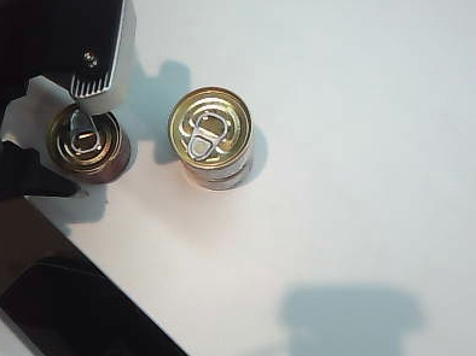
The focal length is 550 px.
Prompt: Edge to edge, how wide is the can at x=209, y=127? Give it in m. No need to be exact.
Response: 0.05m

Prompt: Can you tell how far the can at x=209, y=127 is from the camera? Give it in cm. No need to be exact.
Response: 35cm

